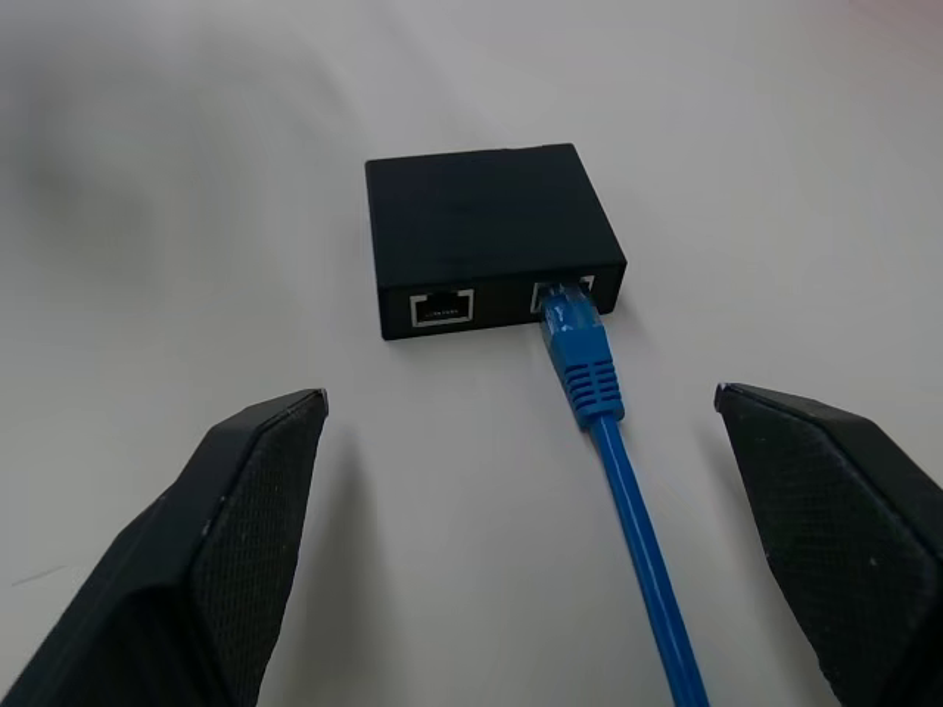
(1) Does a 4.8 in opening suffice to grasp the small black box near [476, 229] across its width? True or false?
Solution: True.
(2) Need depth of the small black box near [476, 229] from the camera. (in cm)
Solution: 13.2 cm from the camera.
